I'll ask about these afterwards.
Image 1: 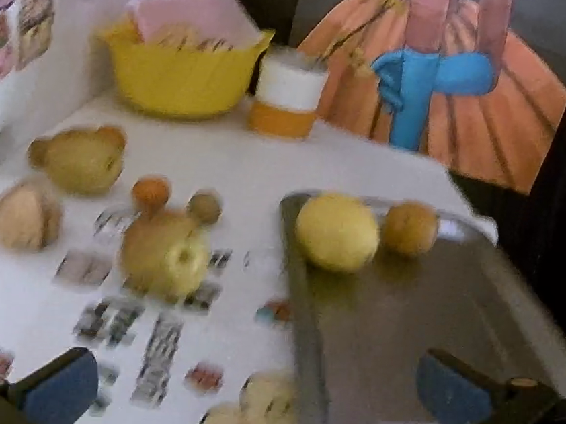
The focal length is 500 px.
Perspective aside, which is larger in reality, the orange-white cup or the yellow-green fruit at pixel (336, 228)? the orange-white cup
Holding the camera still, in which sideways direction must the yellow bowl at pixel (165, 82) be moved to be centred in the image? right
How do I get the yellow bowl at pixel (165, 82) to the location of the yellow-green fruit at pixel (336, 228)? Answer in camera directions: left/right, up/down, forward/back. right by 158 millimeters; down by 164 millimeters; back by 188 millimeters
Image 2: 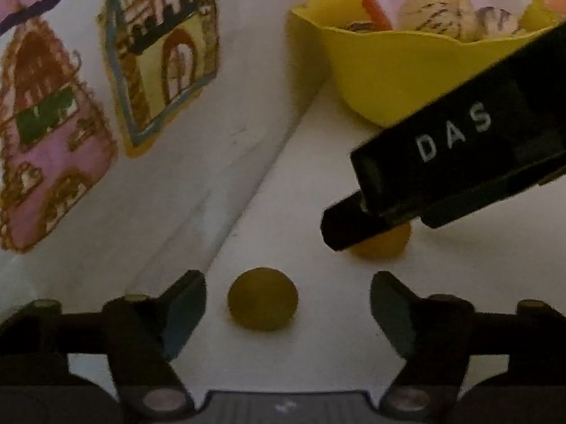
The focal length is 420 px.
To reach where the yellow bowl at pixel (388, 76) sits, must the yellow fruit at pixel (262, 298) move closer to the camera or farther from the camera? farther
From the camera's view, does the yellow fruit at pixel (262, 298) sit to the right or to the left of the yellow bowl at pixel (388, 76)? left
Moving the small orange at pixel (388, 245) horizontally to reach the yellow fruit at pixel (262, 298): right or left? left
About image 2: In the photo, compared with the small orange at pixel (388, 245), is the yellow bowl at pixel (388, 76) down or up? up
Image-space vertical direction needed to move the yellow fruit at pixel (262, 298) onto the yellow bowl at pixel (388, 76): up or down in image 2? up
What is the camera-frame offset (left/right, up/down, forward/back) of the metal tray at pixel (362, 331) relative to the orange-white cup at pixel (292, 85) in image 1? right by 27 millimeters; down by 234 millimeters; back by 251 millimeters
